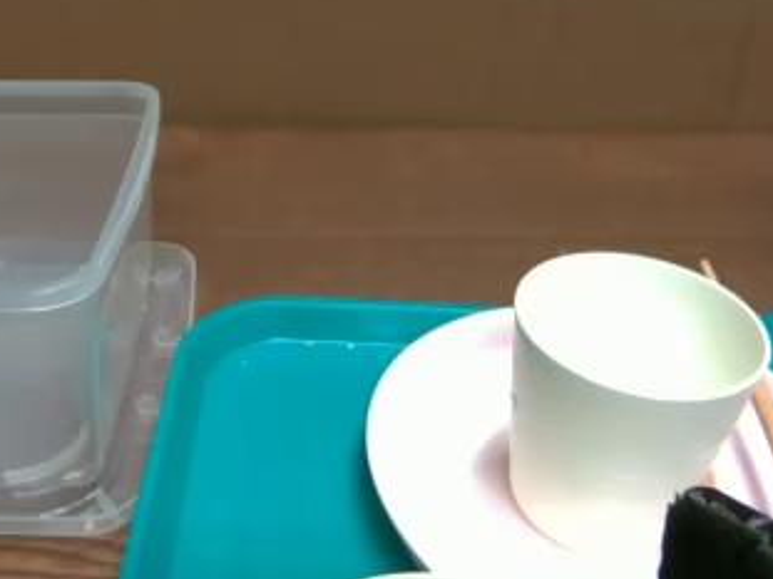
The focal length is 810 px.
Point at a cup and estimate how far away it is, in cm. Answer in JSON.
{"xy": [632, 393], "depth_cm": 22.6}
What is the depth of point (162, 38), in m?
0.59
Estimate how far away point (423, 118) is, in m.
0.61
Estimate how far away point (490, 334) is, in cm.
36.7
